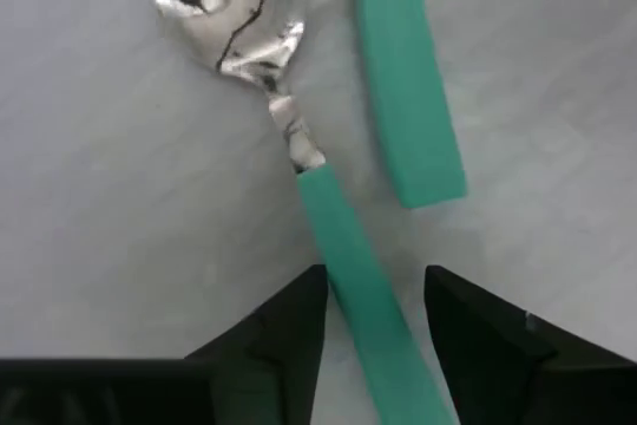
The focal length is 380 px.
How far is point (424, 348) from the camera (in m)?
0.11
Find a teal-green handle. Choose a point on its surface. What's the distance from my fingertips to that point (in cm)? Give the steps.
Where the fingertips would meet: pixel (373, 279), depth ≈ 10.9 cm
Teal-green handle: pixel (404, 391), depth ≈ 10.4 cm
Forward = object depth - fingertip depth = 10.4 - 10.9 = -0.5 cm
Right of the fingertips ≈ 0.8 cm
Down from the fingertips ≈ 3.0 cm
Total distance = √(forward² + right² + down²) = √((-0.5)² + 0.8² + 3.0²) = 3.1 cm
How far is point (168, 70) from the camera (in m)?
0.10
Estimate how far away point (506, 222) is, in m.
0.11
